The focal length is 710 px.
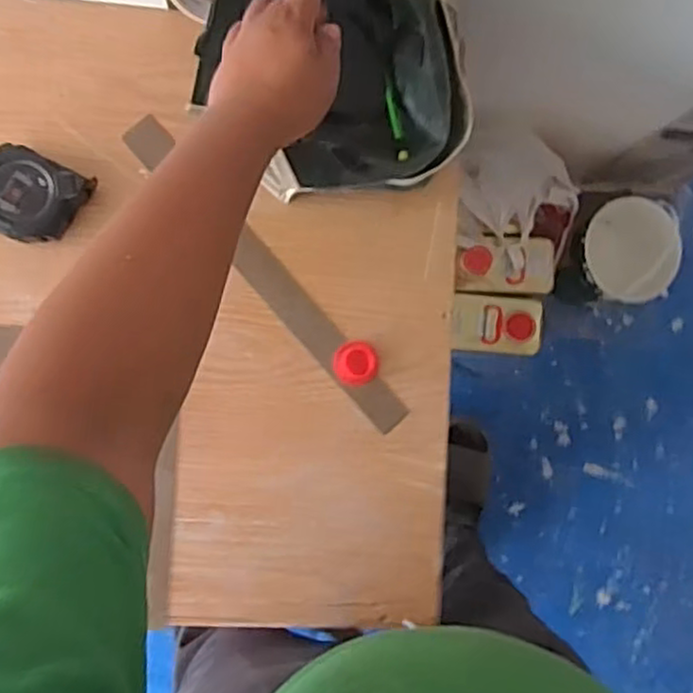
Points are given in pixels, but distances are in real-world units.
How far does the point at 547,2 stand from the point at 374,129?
39.9 cm

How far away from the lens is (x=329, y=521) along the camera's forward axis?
685 millimetres

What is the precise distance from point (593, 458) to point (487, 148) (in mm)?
642

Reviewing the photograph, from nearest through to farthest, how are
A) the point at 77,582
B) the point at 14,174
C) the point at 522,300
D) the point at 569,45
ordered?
the point at 77,582 < the point at 14,174 < the point at 569,45 < the point at 522,300

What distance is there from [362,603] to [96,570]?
1.498 feet

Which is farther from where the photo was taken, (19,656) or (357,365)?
(357,365)

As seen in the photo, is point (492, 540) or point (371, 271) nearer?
point (371, 271)

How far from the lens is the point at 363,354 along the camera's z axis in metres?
0.695

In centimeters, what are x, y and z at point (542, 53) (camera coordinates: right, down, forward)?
(26.0, -38.7, 94.5)

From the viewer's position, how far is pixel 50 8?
0.704m

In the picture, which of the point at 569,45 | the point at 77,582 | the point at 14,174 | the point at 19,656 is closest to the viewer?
the point at 19,656

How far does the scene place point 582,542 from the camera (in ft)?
4.356

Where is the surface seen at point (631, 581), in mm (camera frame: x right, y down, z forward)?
(544, 448, 1336)

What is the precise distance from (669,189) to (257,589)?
3.614 ft

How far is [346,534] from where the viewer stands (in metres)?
0.686

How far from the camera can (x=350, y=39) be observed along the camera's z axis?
624 mm

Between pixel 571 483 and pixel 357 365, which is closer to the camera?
pixel 357 365

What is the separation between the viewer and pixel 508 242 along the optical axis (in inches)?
43.28

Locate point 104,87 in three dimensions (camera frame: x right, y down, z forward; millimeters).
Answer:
(-233, -249, 693)

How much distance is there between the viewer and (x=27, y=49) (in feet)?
2.276

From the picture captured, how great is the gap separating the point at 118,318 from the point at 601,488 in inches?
46.66

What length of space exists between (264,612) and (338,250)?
1.177ft

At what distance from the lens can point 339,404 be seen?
27.34 inches
